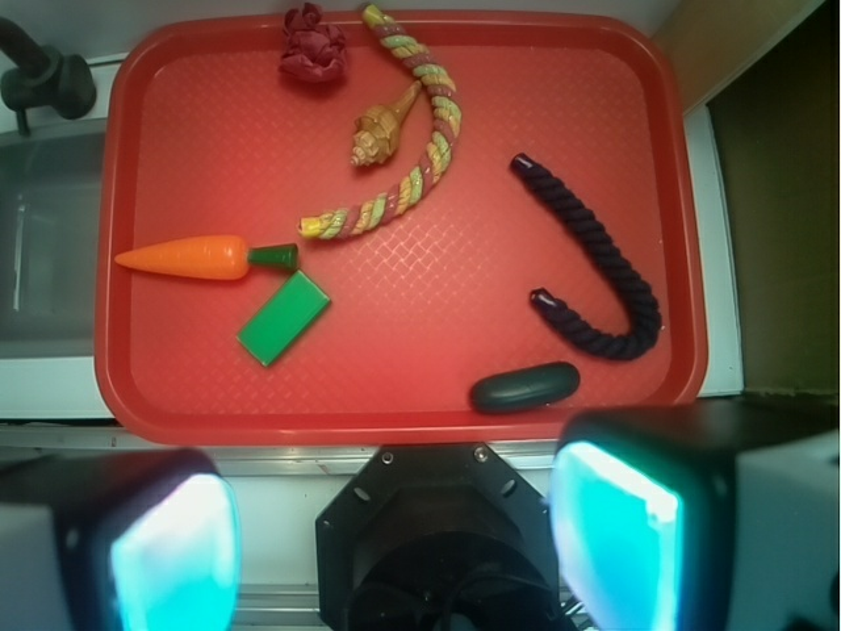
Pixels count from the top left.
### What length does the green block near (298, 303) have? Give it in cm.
Around 6.0 cm

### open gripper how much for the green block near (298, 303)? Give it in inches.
Around 1.1 in

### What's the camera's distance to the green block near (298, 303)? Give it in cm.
Around 27.9 cm

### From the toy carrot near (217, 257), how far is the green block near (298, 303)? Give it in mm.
Around 59 mm

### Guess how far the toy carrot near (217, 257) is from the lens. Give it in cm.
Around 27.4 cm

